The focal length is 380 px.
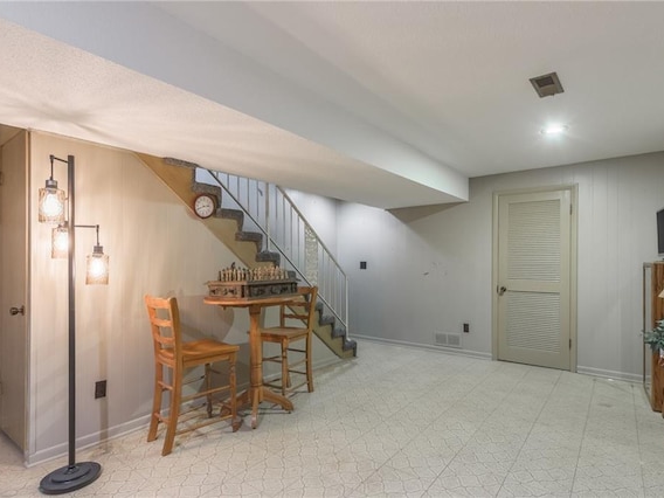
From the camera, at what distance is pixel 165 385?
2.63 metres

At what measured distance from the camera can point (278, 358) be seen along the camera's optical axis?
3812 millimetres

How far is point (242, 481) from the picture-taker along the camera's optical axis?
7.22 feet

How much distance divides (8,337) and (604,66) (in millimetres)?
4322

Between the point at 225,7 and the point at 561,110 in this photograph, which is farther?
the point at 561,110

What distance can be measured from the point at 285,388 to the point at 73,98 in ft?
9.48

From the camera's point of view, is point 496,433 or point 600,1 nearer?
point 600,1

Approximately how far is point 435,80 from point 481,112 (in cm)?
71

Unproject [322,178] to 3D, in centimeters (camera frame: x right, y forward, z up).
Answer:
(-10, 362, 68)

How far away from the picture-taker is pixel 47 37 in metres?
1.36

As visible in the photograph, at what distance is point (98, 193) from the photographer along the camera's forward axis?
270cm

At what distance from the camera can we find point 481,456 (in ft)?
8.07

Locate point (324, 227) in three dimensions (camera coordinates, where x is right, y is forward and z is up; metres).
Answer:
(-0.13, 6.32, 0.36)

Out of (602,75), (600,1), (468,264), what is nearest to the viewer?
(600,1)

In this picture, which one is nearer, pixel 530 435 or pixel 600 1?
pixel 600 1

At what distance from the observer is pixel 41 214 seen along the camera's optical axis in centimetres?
238

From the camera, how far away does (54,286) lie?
251 centimetres

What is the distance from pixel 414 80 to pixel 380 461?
242 cm

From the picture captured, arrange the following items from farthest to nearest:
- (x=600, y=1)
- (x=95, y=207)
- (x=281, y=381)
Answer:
1. (x=281, y=381)
2. (x=95, y=207)
3. (x=600, y=1)

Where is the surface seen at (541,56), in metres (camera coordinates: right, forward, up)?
(1.15, 2.07, 1.06)

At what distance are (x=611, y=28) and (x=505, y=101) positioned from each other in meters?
0.85

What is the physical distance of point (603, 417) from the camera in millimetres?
3056

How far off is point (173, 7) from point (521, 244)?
4376 mm
